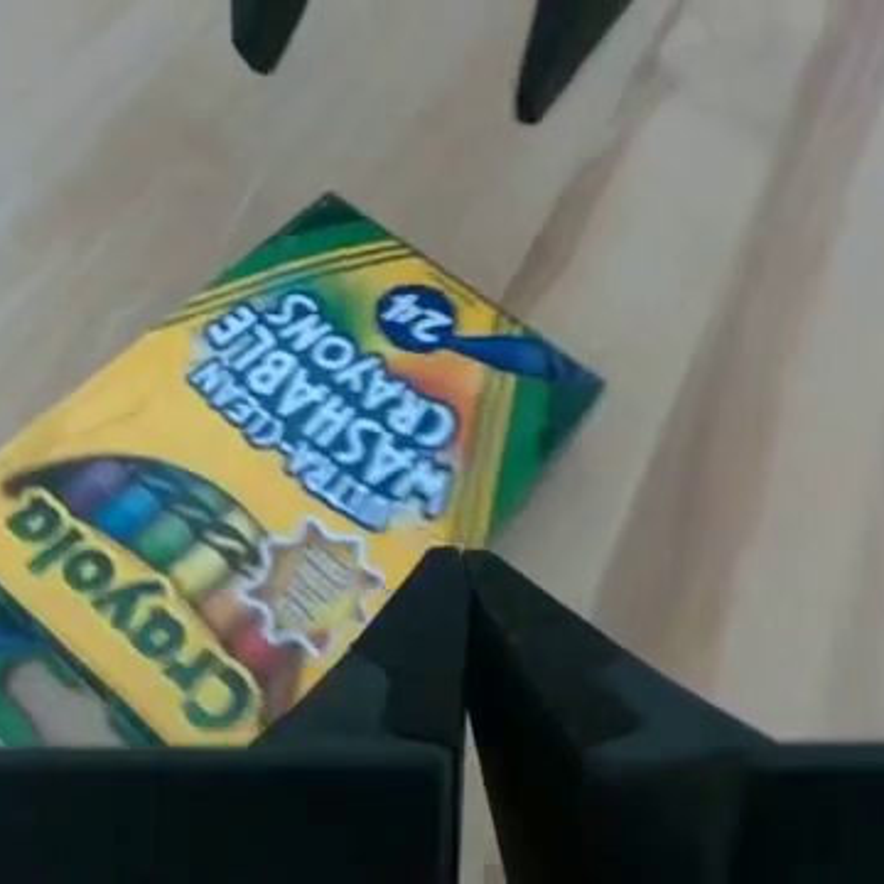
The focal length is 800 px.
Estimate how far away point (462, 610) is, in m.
0.085
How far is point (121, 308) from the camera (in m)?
0.184
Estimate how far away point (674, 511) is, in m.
0.172
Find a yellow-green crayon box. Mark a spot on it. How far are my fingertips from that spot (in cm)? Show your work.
Where the fingertips would meet: at (465, 588), depth ≈ 11.0 cm
Yellow-green crayon box: at (317, 433), depth ≈ 14.5 cm
Ahead = object depth - fingertip depth = 14.5 - 11.0 = 3.5 cm
Right of the fingertips ≈ -2.4 cm
Down from the fingertips ≈ -2.2 cm
Straight-line distance = √(ahead² + right² + down²) = √(3.5² + (-2.4)² + (-2.2)²) = 4.8 cm
